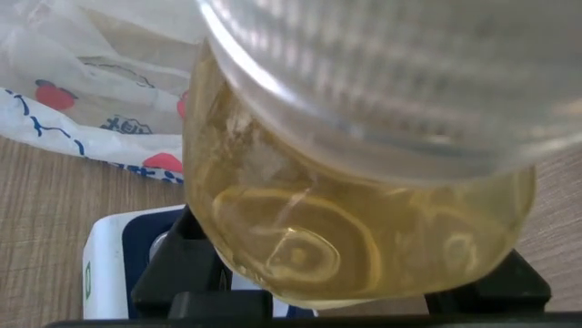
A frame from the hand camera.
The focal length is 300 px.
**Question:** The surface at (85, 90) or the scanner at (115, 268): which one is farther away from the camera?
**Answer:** the surface at (85, 90)

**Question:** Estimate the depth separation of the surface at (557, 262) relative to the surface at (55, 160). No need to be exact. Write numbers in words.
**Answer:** four centimetres

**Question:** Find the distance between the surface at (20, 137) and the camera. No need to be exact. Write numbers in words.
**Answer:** twenty centimetres

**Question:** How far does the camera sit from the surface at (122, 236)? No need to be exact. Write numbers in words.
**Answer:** fifteen centimetres

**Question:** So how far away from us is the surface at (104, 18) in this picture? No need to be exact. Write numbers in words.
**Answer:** twenty-seven centimetres

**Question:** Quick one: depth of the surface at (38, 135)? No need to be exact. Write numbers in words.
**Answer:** twenty centimetres

